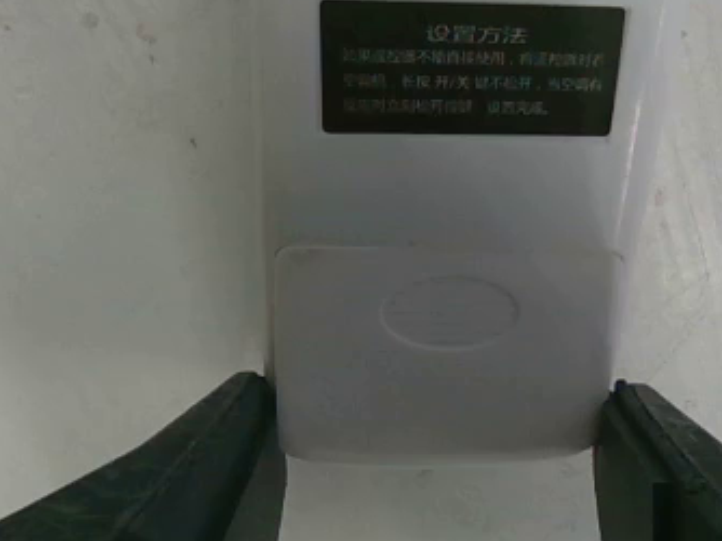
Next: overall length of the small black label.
3.7 cm

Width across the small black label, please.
1.6 cm

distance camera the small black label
11.6 cm

